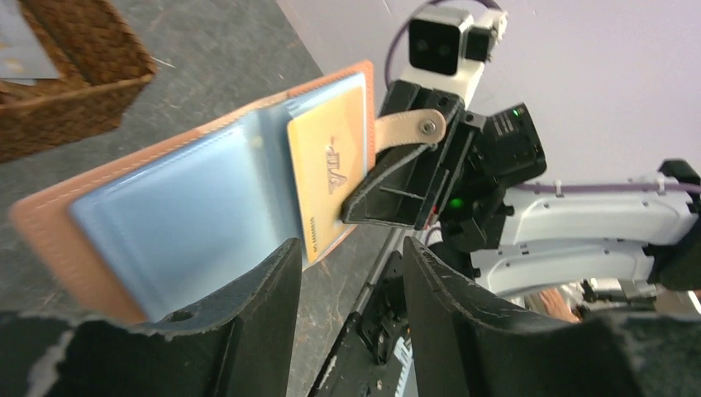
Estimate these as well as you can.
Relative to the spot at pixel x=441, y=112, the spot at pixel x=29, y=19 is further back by 2.1 inches.
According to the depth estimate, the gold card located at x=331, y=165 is 7.3 inches from the camera.
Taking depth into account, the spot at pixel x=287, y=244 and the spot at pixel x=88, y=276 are 2.4 inches apart.
